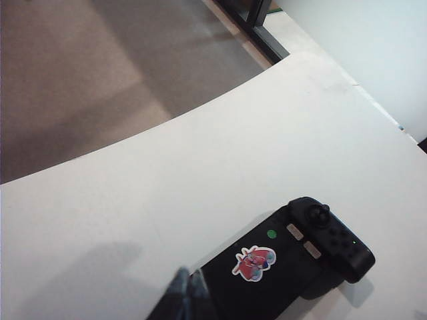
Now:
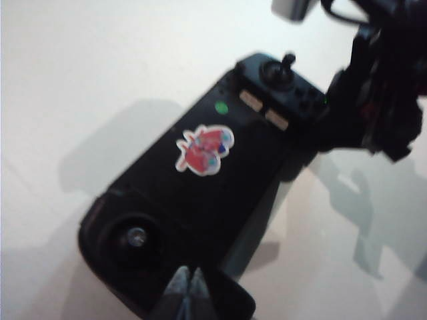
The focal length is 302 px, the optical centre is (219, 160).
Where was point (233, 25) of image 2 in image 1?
[299, 167]
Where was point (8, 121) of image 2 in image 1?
[149, 214]
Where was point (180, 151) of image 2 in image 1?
[237, 261]
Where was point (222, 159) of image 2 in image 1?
[264, 271]
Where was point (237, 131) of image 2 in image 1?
[279, 253]
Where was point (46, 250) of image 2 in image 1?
[150, 299]
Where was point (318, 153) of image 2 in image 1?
[344, 281]
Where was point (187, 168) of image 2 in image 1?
[239, 273]
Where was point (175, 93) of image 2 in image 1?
[246, 212]
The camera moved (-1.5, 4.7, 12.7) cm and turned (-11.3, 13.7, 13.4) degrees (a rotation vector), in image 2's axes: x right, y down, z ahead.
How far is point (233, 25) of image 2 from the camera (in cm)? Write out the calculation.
Match in image 1: (299, 167)
Lens distortion: small
With the camera's turn undone = (299, 167) rotated by (11.3, -13.7, -13.4) degrees = (219, 98)
Disparity in y = 98 - 25 = 73 px
Pixels from centre = 98 - 160 = -62 px
Depth = (focal length · move down - pixels from centre · move ahead) / disparity = (302 · 4.7 - (-62) · 12.7) / 73 = (1419.4 - (-787.4)) / 73 = 2206.8 / 73 = 30.2 cm
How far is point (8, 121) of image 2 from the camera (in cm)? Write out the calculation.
Match in image 1: (149, 214)
Lens distortion: small
With the camera's turn undone = (149, 214) rotated by (11.3, -13.7, -13.4) degrees = (79, 181)
Disparity in x = 79 - 8 = 71 px
Pixels from centre = 79 - 219 = -140 px
Depth = (focal length · move right - pixels from centre · move ahead) / disparity = (302 · (-1.5) - (-140) · 12.7) / 71 = (-453 - (-1778)) / 71 = 1325 / 71 = 18.7 cm
